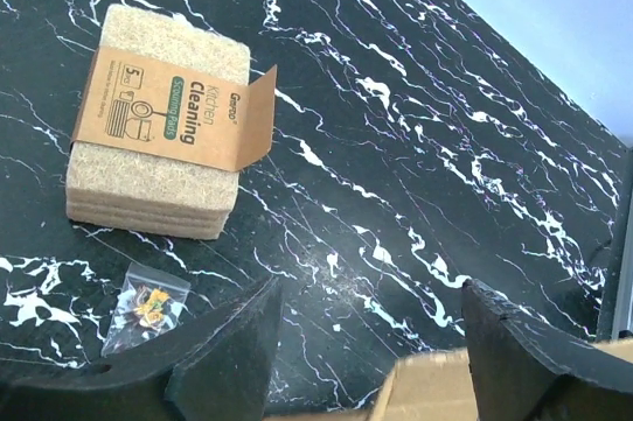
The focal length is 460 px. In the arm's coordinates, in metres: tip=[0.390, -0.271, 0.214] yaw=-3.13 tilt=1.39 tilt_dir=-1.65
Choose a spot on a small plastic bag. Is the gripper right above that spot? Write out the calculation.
Small plastic bag: pixel (152, 300)
Spot straight below the gripper: (238, 385)
Offset right in the picture ≈ -0.065 m
Offset up in the picture ≈ 0.046 m
Picture right, in the arm's axes = (cos(yaw), sin(yaw)) = (cos(-3.13), sin(-3.13)) = (-1.000, -0.012)
Picture up, in the arm's axes = (-sin(yaw), cos(yaw)) = (0.012, -1.000)
Move = offset right × picture right + offset up × picture up = -0.065 × (-1.000, -0.012) + 0.046 × (0.012, -1.000) = (0.066, -0.045) m
New position = tip + move = (0.390, -0.271) + (0.066, -0.045) = (0.456, -0.316) m
Distance to move = √(0.066² + (-0.045)²) = 0.080 m
Lined up (within 0.02 m)? 0.080 ≥ 0.02, so no
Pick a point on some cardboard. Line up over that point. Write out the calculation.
Cardboard: pixel (146, 105)
Spot straight below the gripper: (238, 385)
Offset right in the picture ≈ -0.098 m
Offset up in the picture ≈ 0.159 m
Picture right, in the arm's axes = (cos(yaw), sin(yaw)) = (cos(-3.13), sin(-3.13)) = (-1.000, -0.012)
Picture up, in the arm's axes = (-sin(yaw), cos(yaw)) = (0.012, -1.000)
Move = offset right × picture right + offset up × picture up = -0.098 × (-1.000, -0.012) + 0.159 × (0.012, -1.000) = (0.100, -0.158) m
New position = tip + move = (0.390, -0.271) + (0.100, -0.158) = (0.490, -0.429) m
Distance to move = √(0.100² + (-0.158)²) = 0.187 m
Already lined up (within 0.02 m)? 0.187 ≥ 0.02, so no
